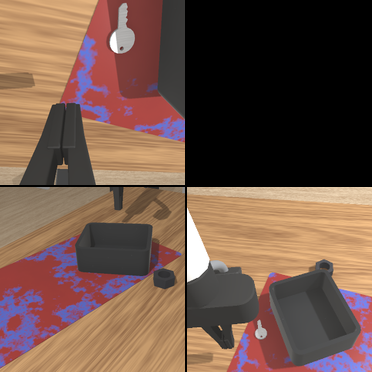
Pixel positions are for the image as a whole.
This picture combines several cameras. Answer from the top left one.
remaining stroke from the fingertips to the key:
53 mm
